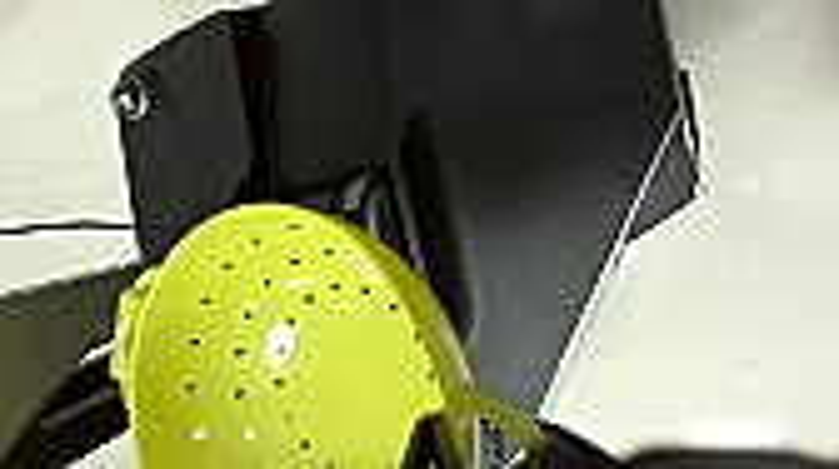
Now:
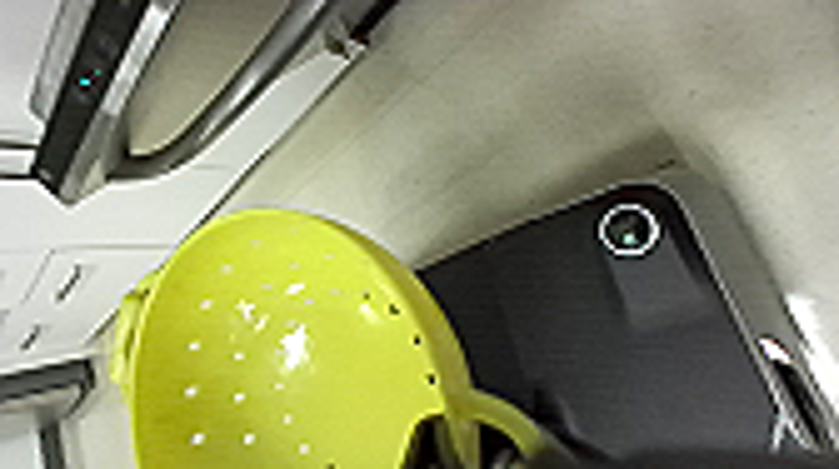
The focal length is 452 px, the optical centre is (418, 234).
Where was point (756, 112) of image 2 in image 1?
out of view
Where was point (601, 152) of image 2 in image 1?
out of view
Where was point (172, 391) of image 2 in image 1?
moved
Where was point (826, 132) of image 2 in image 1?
out of view
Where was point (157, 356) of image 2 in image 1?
moved
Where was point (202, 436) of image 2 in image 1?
moved
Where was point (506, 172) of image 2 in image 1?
out of view
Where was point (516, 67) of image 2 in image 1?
out of view
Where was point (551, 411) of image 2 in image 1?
[429, 142]
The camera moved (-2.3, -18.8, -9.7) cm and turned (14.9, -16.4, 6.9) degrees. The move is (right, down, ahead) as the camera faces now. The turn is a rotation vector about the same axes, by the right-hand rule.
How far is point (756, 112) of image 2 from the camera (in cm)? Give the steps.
In image 1: out of view, so can't triangulate
Estimated depth ≈ 64.4 cm
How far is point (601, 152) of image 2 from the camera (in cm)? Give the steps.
In image 1: out of view, so can't triangulate
Estimated depth ≈ 78.5 cm
